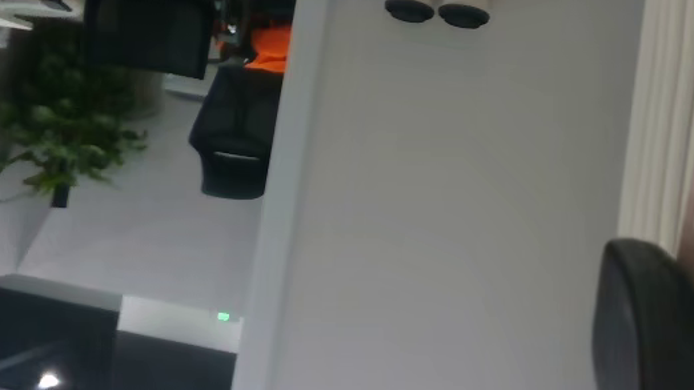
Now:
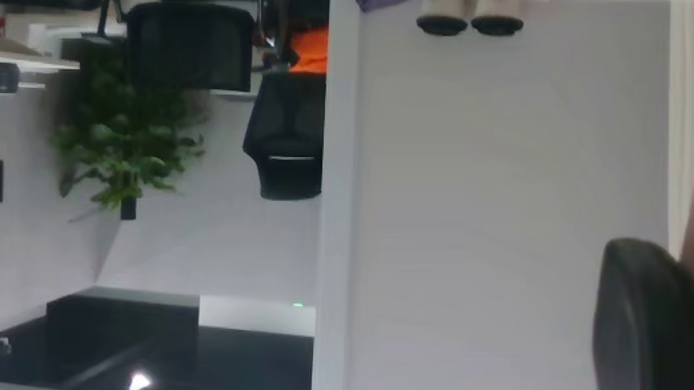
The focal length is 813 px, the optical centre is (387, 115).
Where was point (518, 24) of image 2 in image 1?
[485, 17]
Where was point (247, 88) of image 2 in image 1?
[201, 77]
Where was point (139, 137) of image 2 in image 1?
[81, 124]
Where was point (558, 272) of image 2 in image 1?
[497, 267]
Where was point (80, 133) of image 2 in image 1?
[20, 113]
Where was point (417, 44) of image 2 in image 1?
[383, 30]
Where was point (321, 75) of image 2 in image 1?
[278, 73]
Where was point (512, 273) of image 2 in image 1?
[451, 265]
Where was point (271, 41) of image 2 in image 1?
[232, 29]
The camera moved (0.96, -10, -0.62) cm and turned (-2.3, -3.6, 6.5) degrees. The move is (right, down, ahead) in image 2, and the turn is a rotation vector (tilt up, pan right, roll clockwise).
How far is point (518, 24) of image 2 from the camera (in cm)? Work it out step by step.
Same point in image 1: (485, 17)
Lens distortion: small
With the camera's turn undone = (485, 17) rotated by (2.3, 3.6, -6.5) degrees = (524, -31)
Parallax in y = -31 - 24 = -55 px
Pixels from centre = -31 - 115 = -146 px
Depth = (focal length * move down - pixels from centre * move ahead) / parallax = (813 * (-10) - (-146) * (-0.62)) / (-55) = (-8130 - 90.52) / (-55) = -8220.52 / (-55) = 149.5 cm
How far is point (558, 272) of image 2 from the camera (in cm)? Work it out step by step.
Same point in image 1: (497, 267)
Lens distortion: small
With the camera's turn undone = (497, 267) rotated by (2.3, 3.6, -6.5) degrees = (563, 219)
Parallax in y = 219 - 272 = -53 px
Pixels from centre = 219 - 115 = 104 px
Depth = (focal length * move down - pixels from centre * move ahead) / parallax = (813 * (-10) - 104 * (-0.62)) / (-53) = (-8130 - (-64.48)) / (-53) = -8065.52 / (-53) = 152.2 cm
